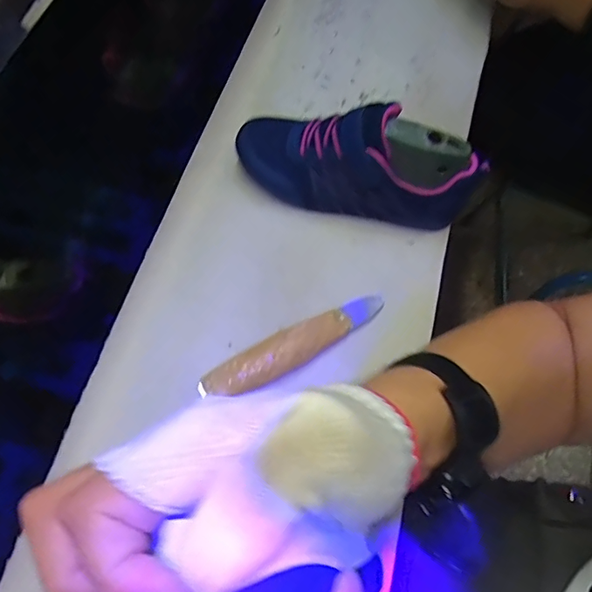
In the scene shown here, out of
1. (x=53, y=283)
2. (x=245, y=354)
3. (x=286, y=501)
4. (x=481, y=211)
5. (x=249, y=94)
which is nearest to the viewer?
(x=286, y=501)

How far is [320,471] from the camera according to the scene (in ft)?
0.51

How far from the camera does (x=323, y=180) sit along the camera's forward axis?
0.45 metres

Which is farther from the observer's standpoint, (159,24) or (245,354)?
(159,24)

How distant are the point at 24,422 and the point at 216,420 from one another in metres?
0.38

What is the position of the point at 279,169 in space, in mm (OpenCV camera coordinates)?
(-15, -117, 466)

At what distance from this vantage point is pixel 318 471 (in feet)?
0.51

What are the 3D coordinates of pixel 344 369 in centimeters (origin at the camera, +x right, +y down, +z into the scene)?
(4.0, 6.1, 41.8)

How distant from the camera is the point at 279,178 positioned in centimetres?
47.0

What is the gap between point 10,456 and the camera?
45.8 cm

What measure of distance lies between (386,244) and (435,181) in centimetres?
7.0

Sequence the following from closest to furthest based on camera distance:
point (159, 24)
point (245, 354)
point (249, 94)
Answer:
point (245, 354) → point (249, 94) → point (159, 24)

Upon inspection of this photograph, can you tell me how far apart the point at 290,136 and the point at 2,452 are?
391 millimetres

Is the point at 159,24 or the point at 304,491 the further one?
the point at 159,24

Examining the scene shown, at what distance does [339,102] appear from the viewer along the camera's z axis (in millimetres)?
551

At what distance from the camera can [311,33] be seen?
602 millimetres

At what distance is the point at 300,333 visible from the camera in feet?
1.34

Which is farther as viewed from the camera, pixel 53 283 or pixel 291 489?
pixel 53 283

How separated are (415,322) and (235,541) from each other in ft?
1.10

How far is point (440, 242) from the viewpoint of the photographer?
479 millimetres

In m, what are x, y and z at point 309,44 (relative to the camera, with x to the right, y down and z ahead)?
(0.016, -0.296, 0.594)

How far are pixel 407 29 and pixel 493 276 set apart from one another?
36.09 inches
